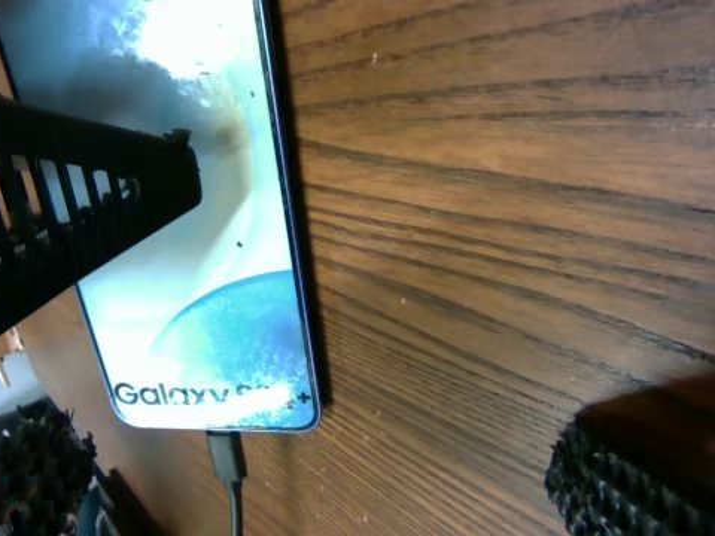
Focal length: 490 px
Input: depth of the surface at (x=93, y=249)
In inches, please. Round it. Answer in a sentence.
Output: The surface at (x=93, y=249) lies at roughly 4 inches from the camera.
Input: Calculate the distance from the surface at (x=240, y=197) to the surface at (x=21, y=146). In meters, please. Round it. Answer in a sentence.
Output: Measured in 3D, the distance from the surface at (x=240, y=197) to the surface at (x=21, y=146) is 0.06 meters.
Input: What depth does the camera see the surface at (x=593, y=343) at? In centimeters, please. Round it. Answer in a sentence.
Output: The z-distance from the camera to the surface at (x=593, y=343) is 9 centimeters.
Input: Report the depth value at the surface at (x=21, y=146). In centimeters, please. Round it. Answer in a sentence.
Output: In camera coordinates, the surface at (x=21, y=146) has a depth of 8 centimeters.
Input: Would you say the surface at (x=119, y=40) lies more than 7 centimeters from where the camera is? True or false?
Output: True
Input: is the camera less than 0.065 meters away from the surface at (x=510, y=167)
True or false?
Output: False
